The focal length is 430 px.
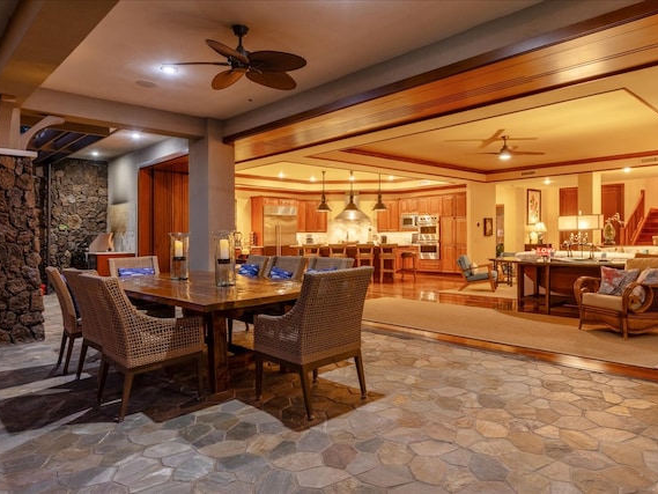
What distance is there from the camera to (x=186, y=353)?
2946mm

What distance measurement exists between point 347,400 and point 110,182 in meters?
8.23

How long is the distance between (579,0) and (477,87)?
1158 millimetres

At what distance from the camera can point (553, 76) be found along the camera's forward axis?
147 inches

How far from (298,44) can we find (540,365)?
3483 millimetres

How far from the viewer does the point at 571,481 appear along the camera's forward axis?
197 centimetres

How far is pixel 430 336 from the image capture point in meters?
4.81

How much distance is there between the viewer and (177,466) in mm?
2162

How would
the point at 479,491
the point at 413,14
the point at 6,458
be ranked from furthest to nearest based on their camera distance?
the point at 413,14 > the point at 6,458 > the point at 479,491

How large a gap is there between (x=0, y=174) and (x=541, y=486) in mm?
5617

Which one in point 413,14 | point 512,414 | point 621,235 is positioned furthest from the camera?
point 621,235

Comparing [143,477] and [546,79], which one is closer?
[143,477]

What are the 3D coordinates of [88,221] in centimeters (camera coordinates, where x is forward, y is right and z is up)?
(920, -504, 53)

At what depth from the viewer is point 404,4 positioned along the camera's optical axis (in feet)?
10.3

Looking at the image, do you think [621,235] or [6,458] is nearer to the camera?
[6,458]

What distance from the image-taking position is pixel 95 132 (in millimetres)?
6407

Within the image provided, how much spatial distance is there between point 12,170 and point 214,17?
3107 mm

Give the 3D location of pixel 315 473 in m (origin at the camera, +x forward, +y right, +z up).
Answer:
(2.08, -0.07, -1.09)

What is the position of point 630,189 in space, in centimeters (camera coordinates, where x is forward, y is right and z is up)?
(1351, 954, 183)

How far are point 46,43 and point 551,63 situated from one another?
3.79 meters

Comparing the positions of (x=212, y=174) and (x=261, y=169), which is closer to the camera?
(x=212, y=174)

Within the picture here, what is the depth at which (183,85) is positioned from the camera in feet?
15.7

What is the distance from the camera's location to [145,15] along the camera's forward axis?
3.31m
